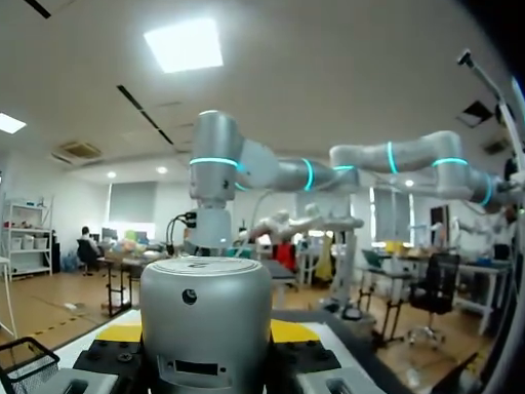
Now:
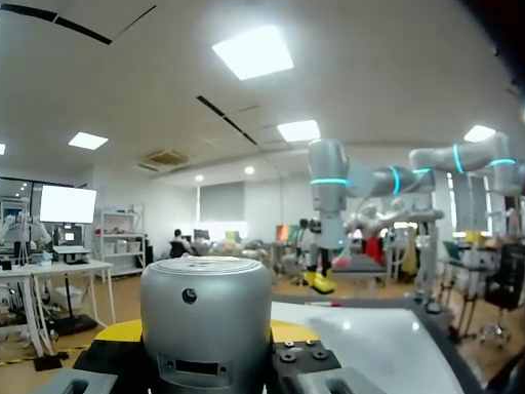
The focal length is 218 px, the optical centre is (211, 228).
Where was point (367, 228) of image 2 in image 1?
[276, 233]
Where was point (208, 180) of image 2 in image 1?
[120, 177]
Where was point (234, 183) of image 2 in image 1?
[146, 182]
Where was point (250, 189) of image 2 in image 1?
[161, 190]
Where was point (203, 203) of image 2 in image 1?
[113, 201]
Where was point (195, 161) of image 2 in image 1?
[108, 156]
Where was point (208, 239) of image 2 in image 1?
[116, 239]
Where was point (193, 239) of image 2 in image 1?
[101, 238]
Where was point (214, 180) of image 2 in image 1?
[127, 177]
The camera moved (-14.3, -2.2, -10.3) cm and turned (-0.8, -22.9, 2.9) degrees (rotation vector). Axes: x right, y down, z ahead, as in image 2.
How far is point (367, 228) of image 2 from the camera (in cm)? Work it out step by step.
In image 1: (276, 233)
Lens distortion: too large to triangulate
Depth by eye ≈ 143.1 cm
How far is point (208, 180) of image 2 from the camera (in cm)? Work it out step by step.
In image 1: (120, 177)
Lens distortion: too large to triangulate
Depth by eye ≈ 561.6 cm
